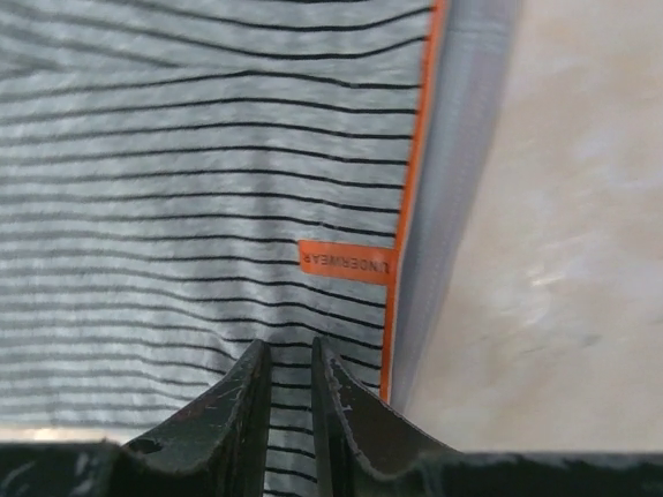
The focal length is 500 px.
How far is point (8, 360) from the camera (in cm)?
18.2
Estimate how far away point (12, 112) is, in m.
0.160
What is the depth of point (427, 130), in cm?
13.2
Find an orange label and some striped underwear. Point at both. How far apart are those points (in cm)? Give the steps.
Orange label: pixel (353, 262), depth ≈ 14.7 cm
Striped underwear: pixel (122, 173), depth ≈ 15.6 cm
Offset in the image plane ≈ 7.7 cm
Depth offset = 15.6 − 14.7 = 0.9 cm
Total distance = √(offset in the image plane² + depth offset²) = √(7.7² + 0.9²) = 7.8 cm
